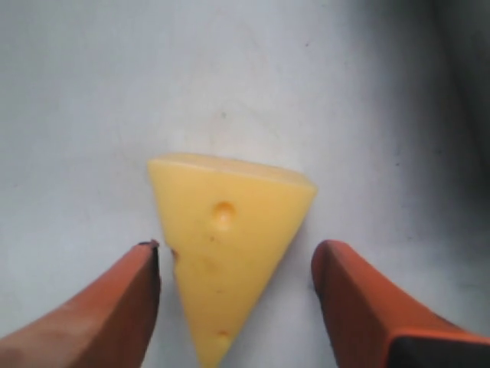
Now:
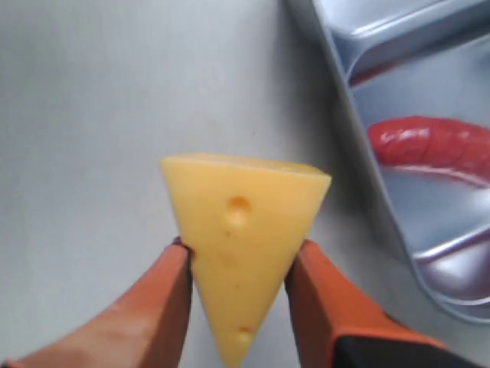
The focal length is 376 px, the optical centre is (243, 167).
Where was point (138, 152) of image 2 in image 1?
[124, 85]
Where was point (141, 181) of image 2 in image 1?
[131, 128]
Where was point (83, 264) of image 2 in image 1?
[59, 241]
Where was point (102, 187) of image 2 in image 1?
[76, 137]
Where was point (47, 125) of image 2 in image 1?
out of view
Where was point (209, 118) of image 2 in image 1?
[229, 30]
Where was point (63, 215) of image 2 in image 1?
[27, 176]
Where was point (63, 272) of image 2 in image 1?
[33, 252]
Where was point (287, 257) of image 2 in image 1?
moved
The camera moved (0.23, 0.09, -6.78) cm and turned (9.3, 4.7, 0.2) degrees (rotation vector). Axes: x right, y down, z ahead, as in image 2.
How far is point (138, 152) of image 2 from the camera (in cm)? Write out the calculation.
Match in image 1: (124, 85)
Lens distortion: small
Without the rotation = (124, 85) rotated by (-9.3, -4.7, -0.2) degrees = (92, 146)
Parallax in x = 92 − 138 = -46 px
Pixels from centre = 92 − 243 = -151 px
Depth = (focal length × move right − pixels from centre × move ahead) ÷ parallax = (376 × 0.23 − (-151) × (-6.78)) ÷ (-46) = (86.48 − 1023.78) ÷ (-46) = -937.3 ÷ (-46) = 20.4 cm
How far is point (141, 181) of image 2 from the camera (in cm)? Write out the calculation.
Match in image 1: (131, 128)
Lens distortion: small
Without the rotation = (131, 128) rotated by (-9.3, -4.7, -0.2) degrees = (97, 189)
Parallax in x = 97 − 141 = -44 px
Pixels from centre = 97 − 243 = -146 px
Depth = (focal length × move right − pixels from centre × move ahead) ÷ parallax = (376 × 0.23 − (-146) × (-6.78)) ÷ (-44) = (86.48 − 989.88) ÷ (-44) = -903.4 ÷ (-44) = 20.5 cm
